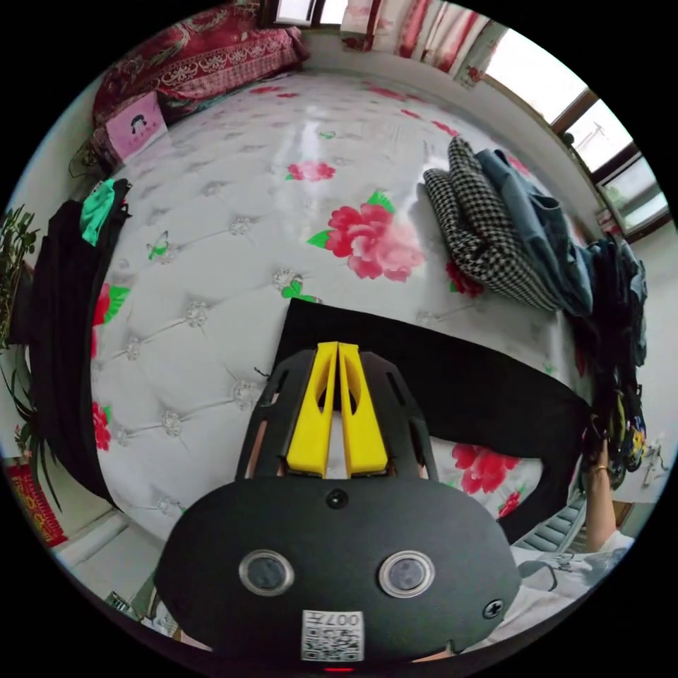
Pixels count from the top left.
* **real distance the spot at pixel (201, 325) to the spot at pixel (279, 196):** 22 cm
* **the spot at pixel (470, 263) depth estimate:** 23 cm
* **distance camera to the spot at pixel (279, 196):** 24 cm
* **nearer to lens (the spot at pixel (201, 325) / the spot at pixel (347, 197)):** the spot at pixel (201, 325)
